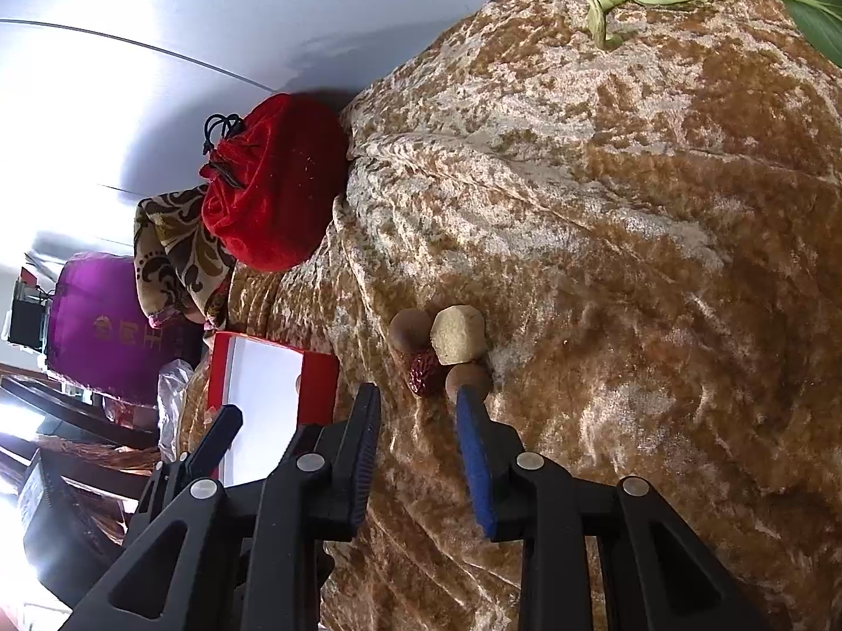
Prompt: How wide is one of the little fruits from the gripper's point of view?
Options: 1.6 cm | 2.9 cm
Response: 2.9 cm

